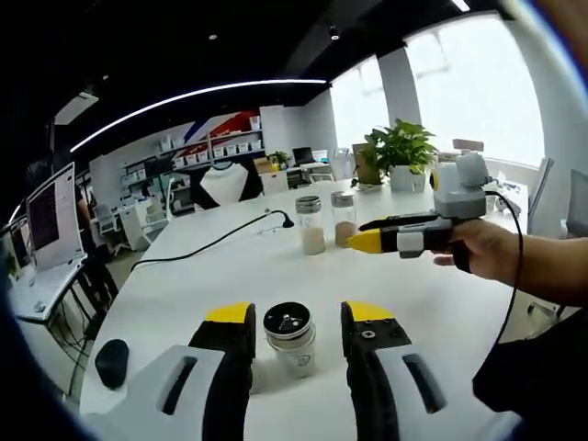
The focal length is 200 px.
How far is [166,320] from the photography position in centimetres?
24.6

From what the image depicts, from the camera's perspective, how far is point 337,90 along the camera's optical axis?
350.9 cm

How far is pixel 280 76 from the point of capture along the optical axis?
336.1 cm

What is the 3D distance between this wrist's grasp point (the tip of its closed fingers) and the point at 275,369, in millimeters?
137

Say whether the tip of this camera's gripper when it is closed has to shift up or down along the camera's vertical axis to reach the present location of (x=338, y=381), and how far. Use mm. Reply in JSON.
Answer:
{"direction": "down", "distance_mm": 123}

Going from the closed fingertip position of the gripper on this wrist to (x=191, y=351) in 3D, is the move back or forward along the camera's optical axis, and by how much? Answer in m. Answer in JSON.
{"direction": "back", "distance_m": 0.076}

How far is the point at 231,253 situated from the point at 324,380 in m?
0.402

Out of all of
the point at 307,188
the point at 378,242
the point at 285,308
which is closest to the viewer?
the point at 285,308

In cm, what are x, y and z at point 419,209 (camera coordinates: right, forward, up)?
(42.4, 59.3, 3.2)

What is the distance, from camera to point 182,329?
23.1 centimetres

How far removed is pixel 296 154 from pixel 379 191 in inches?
104.61

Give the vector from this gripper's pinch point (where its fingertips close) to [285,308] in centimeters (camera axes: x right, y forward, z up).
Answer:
(-1.1, 4.1, -3.2)

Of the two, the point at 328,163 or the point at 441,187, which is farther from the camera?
the point at 328,163

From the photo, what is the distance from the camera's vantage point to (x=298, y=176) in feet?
13.014

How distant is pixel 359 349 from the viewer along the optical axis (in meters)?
0.064

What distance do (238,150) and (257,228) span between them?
4624mm

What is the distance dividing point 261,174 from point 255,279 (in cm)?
277.8

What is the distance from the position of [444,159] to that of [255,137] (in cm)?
456.5

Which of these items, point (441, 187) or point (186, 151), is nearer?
point (441, 187)

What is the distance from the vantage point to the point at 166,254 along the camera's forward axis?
20.03 inches

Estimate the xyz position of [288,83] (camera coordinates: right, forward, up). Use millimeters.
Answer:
(-281, 4025, 3444)

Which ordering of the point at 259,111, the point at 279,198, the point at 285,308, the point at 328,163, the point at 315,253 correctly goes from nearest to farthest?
the point at 285,308 → the point at 315,253 → the point at 279,198 → the point at 328,163 → the point at 259,111

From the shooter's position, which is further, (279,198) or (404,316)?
(279,198)

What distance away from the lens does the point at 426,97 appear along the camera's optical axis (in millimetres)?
1772

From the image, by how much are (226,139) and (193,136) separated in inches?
38.42

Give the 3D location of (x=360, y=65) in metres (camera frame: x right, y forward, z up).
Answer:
(1.109, 2.584, 2.806)

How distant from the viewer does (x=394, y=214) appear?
58.5 centimetres
